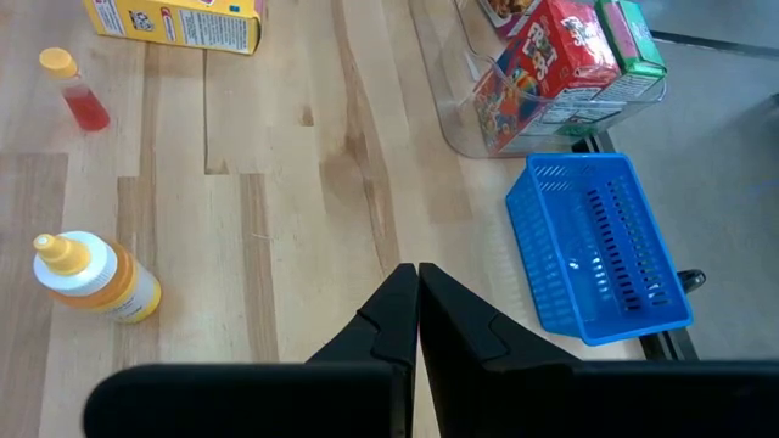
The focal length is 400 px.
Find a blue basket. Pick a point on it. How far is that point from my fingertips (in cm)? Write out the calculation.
Where the fingertips would meet: pixel (426, 286), depth ≈ 10.9 cm
Blue basket: pixel (610, 298), depth ≈ 36.2 cm
Ahead = object depth - fingertip depth = 36.2 - 10.9 = 25.3 cm
Right of the fingertips ≈ 19.4 cm
Down from the fingertips ≈ 5.5 cm
Distance = √(ahead² + right² + down²) = √(25.3² + 19.4² + 5.5²) = 32.4 cm
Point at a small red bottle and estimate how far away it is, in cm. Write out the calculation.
Location: (88, 110)
Opposite edges: (49, 48), (99, 129)
Size in pixels = √((99 - 49)² + (129 - 48)²) = 95 px
Real size ≈ 6.4 cm
Depth = focal length · real size / size in pixels = 400 · 6.4 / 95 = 26.9 cm
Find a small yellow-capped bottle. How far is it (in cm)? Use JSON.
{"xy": [93, 274], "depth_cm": 17.5}
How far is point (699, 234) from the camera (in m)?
1.413
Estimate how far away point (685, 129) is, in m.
1.610
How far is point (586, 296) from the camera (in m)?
0.359
